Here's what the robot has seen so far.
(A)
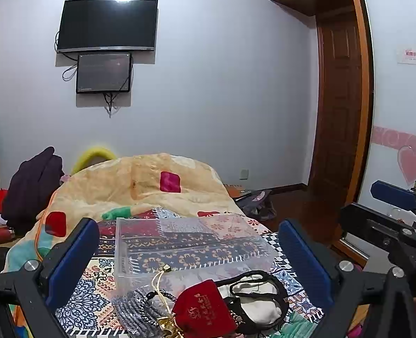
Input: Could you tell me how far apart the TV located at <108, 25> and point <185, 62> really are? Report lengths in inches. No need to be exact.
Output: 26 inches
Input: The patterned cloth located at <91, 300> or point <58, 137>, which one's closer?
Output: the patterned cloth located at <91, 300>
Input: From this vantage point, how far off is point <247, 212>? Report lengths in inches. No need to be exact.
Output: 63 inches
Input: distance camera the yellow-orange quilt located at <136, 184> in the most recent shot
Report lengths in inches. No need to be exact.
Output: 31 inches
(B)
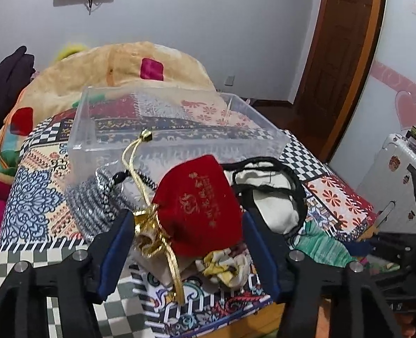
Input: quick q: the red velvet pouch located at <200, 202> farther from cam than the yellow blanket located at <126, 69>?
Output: no
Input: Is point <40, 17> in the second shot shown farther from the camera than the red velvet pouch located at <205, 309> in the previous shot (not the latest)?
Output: yes
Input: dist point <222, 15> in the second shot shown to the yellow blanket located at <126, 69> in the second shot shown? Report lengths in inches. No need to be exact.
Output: 47 inches
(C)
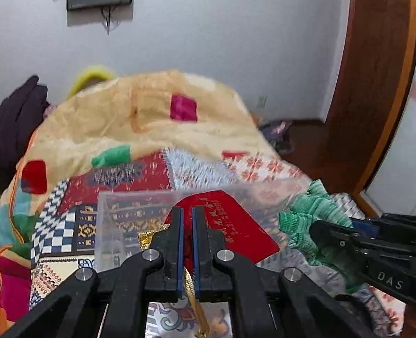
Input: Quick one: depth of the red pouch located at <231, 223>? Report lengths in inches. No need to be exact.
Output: 5 inches
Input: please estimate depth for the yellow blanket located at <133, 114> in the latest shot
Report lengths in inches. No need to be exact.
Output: 22 inches
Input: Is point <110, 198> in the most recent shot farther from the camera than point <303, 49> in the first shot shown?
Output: no
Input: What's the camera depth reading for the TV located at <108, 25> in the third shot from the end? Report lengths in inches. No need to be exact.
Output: 45 inches
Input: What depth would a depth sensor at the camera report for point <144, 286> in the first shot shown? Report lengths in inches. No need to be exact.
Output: 10 inches
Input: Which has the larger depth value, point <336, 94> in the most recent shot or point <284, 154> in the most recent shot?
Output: point <336, 94> in the most recent shot
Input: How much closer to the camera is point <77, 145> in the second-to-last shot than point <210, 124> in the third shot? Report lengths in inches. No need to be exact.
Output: 19 inches
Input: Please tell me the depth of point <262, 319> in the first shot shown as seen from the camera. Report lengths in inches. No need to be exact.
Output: 9 inches
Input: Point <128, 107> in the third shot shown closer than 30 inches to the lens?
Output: yes
